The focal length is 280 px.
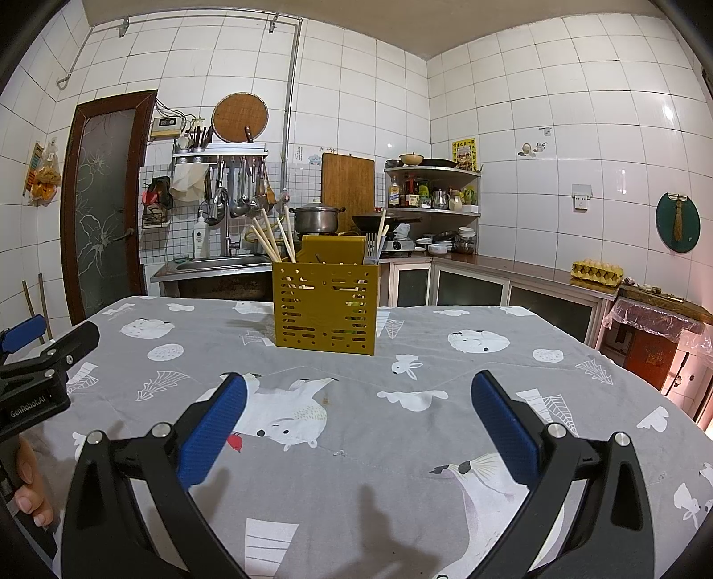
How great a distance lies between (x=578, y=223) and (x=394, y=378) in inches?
67.04

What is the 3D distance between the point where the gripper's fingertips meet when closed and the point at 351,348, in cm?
26.9

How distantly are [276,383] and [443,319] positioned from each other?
34.6 centimetres

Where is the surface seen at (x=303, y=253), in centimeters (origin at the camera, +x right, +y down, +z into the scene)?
(-9.0, -6.4, 44.7)

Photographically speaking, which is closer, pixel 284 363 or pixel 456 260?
pixel 284 363

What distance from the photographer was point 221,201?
134.5 cm

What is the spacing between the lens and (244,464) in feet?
0.579

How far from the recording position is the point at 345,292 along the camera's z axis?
378 mm

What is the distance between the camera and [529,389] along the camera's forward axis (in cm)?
27.7

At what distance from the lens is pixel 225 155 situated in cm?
133.0

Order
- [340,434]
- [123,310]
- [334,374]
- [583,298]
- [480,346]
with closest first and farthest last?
[340,434], [334,374], [480,346], [123,310], [583,298]

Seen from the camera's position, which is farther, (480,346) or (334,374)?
(480,346)

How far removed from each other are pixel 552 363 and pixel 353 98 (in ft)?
7.055

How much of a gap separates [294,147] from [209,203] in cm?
66.7

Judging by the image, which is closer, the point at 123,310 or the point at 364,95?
the point at 123,310

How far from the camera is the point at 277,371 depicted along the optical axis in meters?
0.331

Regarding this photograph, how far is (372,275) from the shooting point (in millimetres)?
370

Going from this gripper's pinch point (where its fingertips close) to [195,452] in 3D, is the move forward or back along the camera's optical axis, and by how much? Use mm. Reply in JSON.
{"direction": "back", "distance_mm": 69}

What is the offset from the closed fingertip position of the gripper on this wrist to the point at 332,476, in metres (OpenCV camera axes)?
(-0.020, 0.105, 0.047)

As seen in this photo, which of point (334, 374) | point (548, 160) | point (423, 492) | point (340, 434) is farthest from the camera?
point (548, 160)

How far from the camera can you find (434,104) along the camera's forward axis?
206.4 cm

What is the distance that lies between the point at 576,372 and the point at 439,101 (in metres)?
2.569

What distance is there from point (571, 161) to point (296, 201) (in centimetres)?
184.8

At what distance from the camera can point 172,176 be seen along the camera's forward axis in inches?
46.82

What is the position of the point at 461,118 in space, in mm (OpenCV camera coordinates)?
(876, -1459, 1853)

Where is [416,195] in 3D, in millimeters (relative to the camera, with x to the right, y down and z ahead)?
(446, -730, 1950)

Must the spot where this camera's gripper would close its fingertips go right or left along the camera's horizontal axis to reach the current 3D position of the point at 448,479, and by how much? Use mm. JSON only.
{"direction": "right", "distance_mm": 69}
